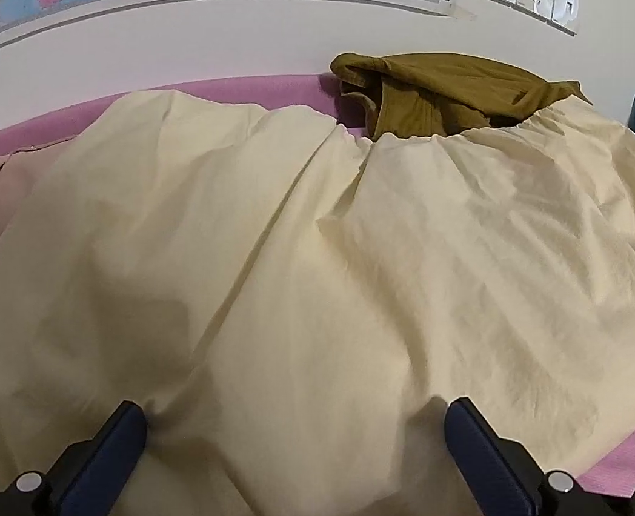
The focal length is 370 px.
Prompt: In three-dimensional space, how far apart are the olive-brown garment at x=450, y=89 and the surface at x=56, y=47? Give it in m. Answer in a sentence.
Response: Going straight from the olive-brown garment at x=450, y=89 to the surface at x=56, y=47 covers 0.376 m.

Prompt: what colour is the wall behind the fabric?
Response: the wall is white.

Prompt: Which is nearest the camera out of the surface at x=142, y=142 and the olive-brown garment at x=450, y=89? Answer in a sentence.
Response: Weighing the surface at x=142, y=142 against the olive-brown garment at x=450, y=89 for camera distance, the nearer is the surface at x=142, y=142.

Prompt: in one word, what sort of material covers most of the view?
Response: fabric

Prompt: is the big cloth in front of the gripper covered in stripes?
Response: no, it's plain cream

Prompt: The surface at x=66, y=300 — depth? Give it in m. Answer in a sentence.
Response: From the viewpoint of this photo, the surface at x=66, y=300 is 0.109 m away.

